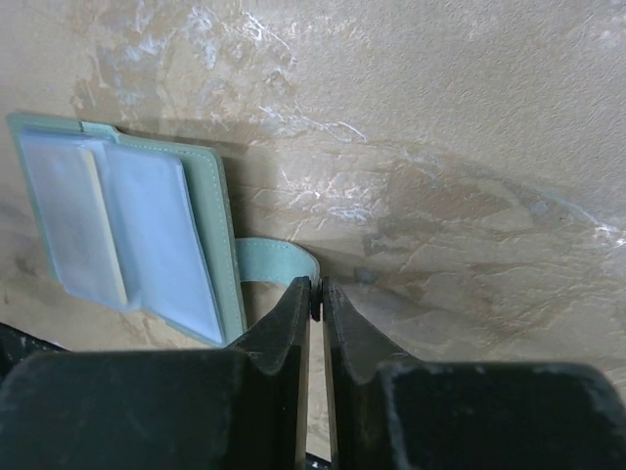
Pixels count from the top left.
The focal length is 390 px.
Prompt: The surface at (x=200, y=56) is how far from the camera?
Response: The depth is 149 mm.

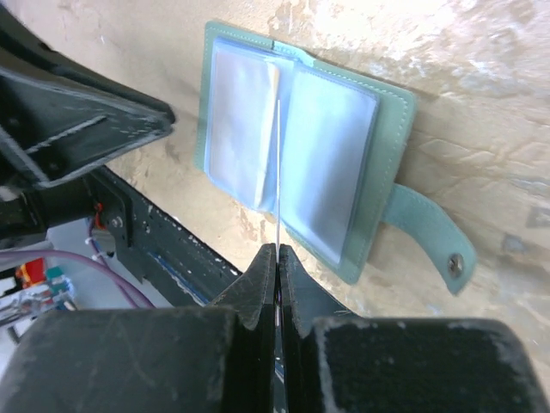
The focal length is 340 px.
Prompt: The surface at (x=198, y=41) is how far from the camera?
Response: The depth is 232 mm.

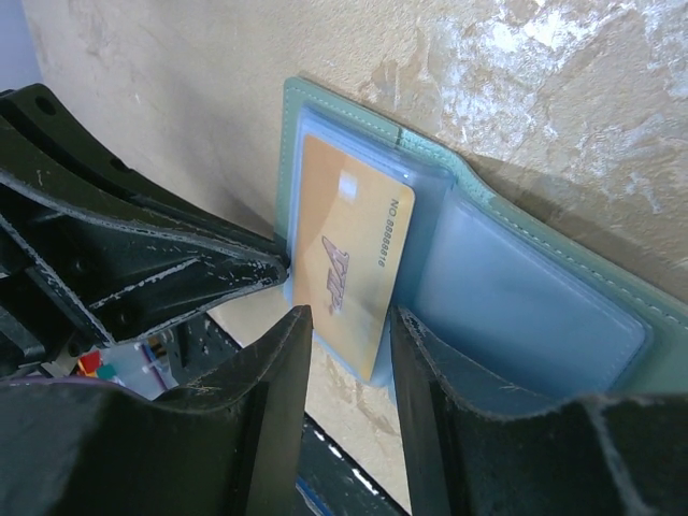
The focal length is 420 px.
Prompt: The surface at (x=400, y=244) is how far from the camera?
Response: The depth is 131 mm.

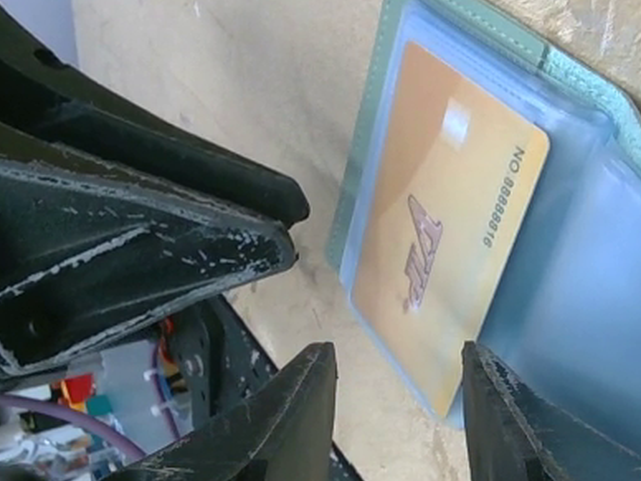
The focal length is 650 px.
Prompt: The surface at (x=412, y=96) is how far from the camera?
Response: The depth is 161 mm.

